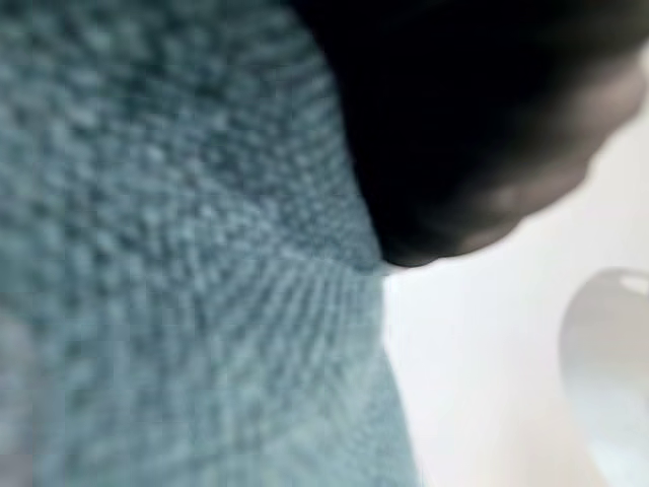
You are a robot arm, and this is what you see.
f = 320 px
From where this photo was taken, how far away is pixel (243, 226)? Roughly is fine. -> 7 cm
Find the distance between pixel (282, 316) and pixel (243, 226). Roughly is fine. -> 2 cm
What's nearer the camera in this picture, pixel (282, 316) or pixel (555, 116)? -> pixel (555, 116)
